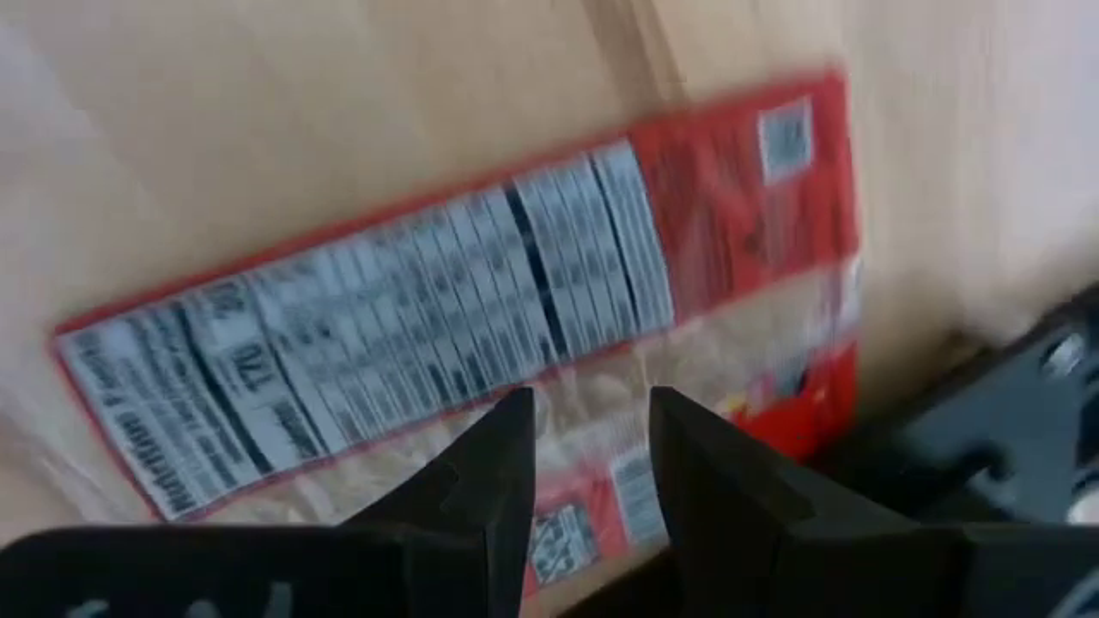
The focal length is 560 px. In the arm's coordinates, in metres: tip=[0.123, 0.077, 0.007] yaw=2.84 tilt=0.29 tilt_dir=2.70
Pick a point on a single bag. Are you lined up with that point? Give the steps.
Single bag: at (481, 327)
Spot straight below the gripper: (566, 357)
Gap right in the image: about -0.019 m
Gap up in the image: about 0.010 m
Image right, in the arm's axes = (cos(yaw), sin(yaw)) = (cos(2.84), sin(2.84)) = (-0.955, 0.297)
Image up, in the arm's axes = (-sin(yaw), cos(yaw)) = (-0.297, -0.955)
Move = gap right * image right + gap up * image up = -0.019 * (-0.955, 0.297) + 0.010 * (-0.297, -0.955) = (0.015, -0.015) m
Target = tip + move = (0.123, 0.077) + (0.015, -0.015) = (0.138, 0.062) m
Distance to move = sqrt(0.015^2 + (-0.015)^2) = 0.021 m
Lined up (within 0.02 m)? 0.021 >= 0.02, so no
